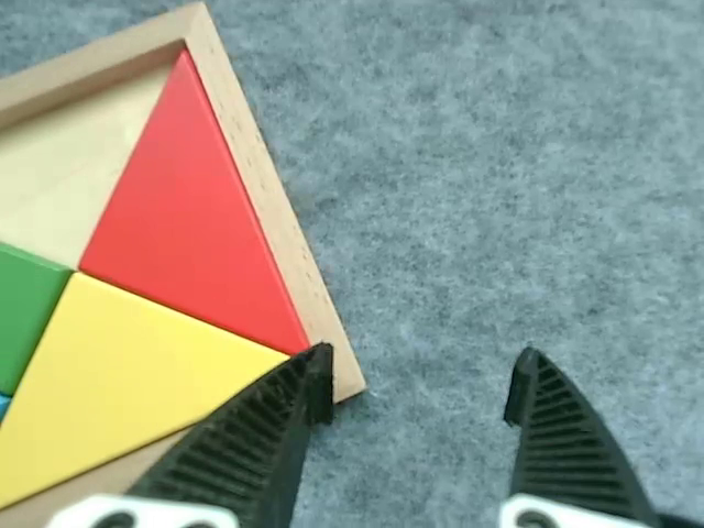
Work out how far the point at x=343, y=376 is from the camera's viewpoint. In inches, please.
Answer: 5.2 inches
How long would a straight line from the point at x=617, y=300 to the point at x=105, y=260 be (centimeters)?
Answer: 14.3 centimeters
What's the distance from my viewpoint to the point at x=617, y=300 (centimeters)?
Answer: 14.1 centimeters
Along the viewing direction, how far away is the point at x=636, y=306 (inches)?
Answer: 5.5 inches
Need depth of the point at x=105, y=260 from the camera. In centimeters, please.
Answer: 13.6 centimeters
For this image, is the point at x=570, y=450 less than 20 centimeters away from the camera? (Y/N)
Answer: Y
